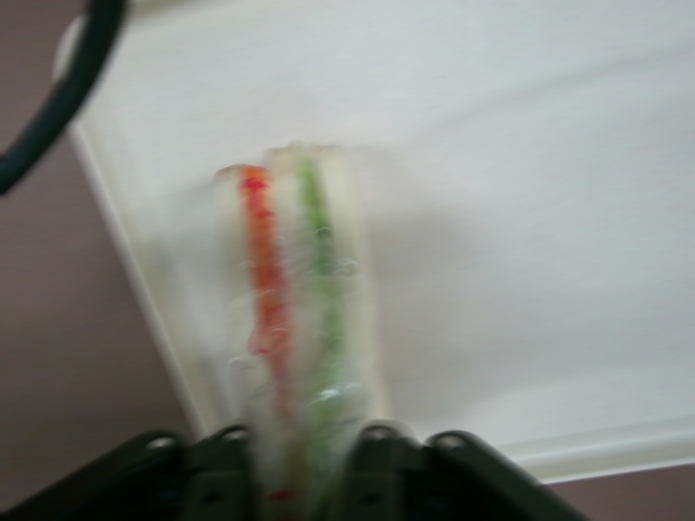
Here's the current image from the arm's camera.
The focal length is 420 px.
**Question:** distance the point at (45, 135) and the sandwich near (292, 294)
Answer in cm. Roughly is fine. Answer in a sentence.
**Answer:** It's about 16 centimetres.

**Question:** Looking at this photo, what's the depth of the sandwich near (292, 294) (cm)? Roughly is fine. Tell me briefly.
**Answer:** Looks like 12 centimetres.

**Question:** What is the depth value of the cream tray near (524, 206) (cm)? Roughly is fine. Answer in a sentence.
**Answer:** It's 19 centimetres away.

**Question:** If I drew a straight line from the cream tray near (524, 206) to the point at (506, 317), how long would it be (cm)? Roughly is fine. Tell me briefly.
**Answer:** Close to 5 centimetres.

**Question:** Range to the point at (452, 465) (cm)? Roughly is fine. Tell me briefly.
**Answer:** Roughly 10 centimetres from the viewpoint.

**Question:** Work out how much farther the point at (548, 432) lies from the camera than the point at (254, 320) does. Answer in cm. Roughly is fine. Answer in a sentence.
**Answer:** My estimate is 10 centimetres.

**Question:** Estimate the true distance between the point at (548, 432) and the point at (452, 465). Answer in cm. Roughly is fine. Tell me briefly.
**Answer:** Around 15 centimetres, point to point.

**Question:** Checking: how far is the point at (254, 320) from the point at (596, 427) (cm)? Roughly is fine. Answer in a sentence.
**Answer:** I'd say 19 centimetres.

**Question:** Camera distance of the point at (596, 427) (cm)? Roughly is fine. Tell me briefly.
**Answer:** Roughly 22 centimetres.

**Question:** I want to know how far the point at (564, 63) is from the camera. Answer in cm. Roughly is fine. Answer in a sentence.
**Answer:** The depth is 17 centimetres.

